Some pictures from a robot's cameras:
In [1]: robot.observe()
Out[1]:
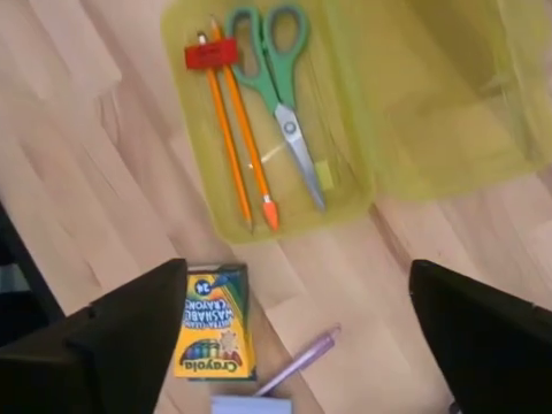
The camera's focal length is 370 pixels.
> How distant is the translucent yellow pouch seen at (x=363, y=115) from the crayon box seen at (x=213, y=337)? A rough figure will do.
0.24 m
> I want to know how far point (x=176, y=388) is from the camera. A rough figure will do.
0.38 m
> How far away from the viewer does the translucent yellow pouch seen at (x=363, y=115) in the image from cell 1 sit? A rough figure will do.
0.32 m
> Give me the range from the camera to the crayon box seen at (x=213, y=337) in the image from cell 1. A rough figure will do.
0.34 m
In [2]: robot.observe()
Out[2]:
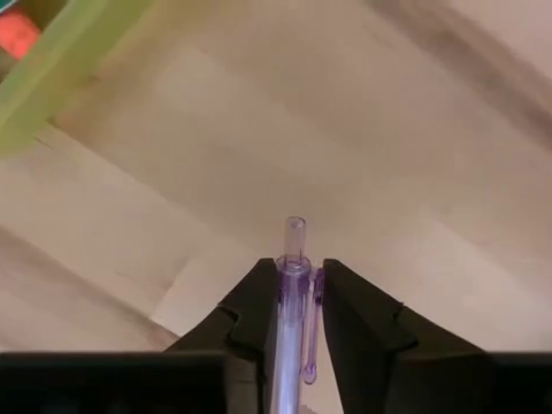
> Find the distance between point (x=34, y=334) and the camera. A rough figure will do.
0.15 m
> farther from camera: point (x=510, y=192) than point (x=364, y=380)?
yes
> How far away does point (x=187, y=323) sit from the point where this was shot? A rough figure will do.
0.14 m
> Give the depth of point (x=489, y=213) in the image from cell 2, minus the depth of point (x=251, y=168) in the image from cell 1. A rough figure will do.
-0.22 m
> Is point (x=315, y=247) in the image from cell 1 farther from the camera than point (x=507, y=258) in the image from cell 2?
yes
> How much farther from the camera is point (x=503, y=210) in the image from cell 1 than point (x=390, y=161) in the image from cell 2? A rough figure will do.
0.20 m
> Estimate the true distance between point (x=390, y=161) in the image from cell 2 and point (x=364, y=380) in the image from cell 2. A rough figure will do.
0.07 m
